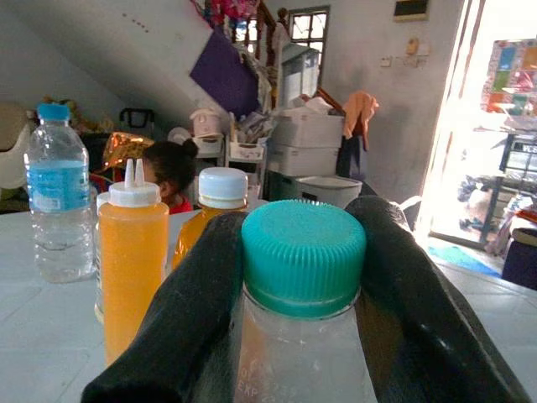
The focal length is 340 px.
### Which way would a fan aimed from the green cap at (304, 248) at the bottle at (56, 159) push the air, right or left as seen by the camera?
left

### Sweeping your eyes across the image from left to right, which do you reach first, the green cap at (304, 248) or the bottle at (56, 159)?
the bottle

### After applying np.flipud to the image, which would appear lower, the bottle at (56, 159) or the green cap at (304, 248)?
the bottle

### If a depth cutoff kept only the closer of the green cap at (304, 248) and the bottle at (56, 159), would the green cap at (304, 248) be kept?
yes

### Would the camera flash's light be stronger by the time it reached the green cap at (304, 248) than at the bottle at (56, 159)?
yes

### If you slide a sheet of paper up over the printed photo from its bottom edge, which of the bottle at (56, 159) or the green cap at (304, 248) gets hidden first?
the green cap

